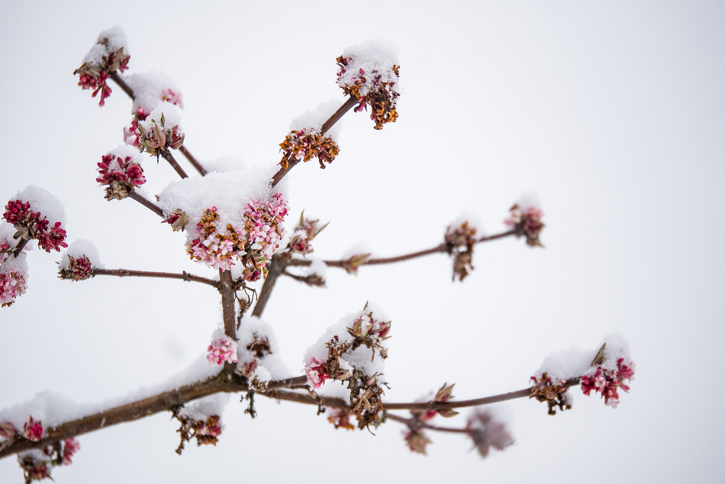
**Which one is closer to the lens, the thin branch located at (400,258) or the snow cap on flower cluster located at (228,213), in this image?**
the snow cap on flower cluster

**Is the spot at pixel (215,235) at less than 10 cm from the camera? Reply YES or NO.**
NO

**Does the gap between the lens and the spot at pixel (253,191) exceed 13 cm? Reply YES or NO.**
YES

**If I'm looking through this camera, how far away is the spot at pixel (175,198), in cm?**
22.5 cm

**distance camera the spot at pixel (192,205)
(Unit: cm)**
22.5 cm

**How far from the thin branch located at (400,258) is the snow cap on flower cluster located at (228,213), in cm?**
11.6 cm

